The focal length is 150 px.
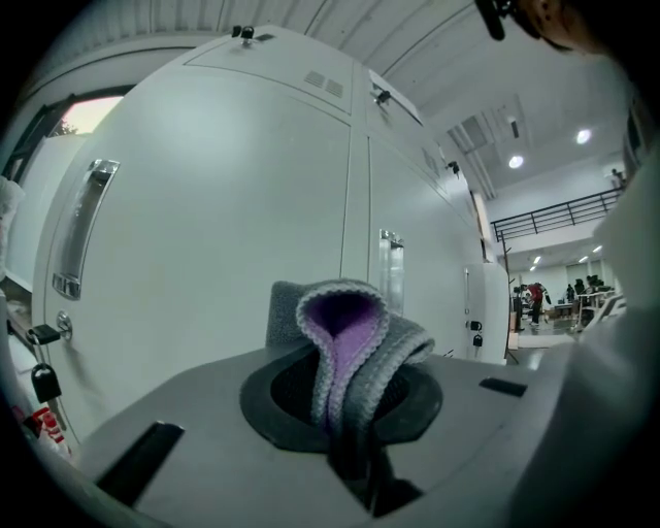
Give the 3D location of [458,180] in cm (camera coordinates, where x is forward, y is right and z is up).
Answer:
(43.8, 45.9, 29.7)

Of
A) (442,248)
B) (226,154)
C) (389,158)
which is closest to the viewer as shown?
(226,154)

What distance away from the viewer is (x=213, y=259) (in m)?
0.086

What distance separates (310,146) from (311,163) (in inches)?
0.89

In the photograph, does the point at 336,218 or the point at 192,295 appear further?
the point at 336,218

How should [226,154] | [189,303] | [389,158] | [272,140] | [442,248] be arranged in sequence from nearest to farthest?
[189,303] < [226,154] < [272,140] < [389,158] < [442,248]

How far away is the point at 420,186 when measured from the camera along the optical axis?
0.238 meters

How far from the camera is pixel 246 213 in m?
0.099

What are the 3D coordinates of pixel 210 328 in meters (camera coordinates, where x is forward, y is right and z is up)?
(0.079, -0.076, -0.042)

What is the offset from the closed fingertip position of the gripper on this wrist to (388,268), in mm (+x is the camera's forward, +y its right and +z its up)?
(51, 52, 46)

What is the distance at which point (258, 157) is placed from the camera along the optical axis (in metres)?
0.107

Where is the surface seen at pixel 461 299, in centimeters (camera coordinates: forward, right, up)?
(27.3, 27.7, -8.1)

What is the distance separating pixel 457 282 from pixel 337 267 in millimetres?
290

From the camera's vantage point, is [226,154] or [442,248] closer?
[226,154]

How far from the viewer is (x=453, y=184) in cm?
38.0

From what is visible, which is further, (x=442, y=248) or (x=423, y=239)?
(x=442, y=248)

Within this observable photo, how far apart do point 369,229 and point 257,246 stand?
107 millimetres

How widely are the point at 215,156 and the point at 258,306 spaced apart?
120 mm

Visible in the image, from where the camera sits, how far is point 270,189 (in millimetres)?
110

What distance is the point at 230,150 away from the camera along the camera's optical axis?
3.78 inches

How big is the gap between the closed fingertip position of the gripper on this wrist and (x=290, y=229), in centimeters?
8.8

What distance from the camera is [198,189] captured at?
8.3 cm

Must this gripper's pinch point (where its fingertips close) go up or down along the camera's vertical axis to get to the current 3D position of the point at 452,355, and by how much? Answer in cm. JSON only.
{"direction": "down", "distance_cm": 12.9}

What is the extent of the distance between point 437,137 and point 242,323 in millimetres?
788

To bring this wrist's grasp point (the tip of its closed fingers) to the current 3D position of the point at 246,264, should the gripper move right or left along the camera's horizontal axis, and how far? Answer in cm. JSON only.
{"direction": "left", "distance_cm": 6.5}

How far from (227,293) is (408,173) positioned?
0.292 meters

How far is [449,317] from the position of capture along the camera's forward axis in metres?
0.232
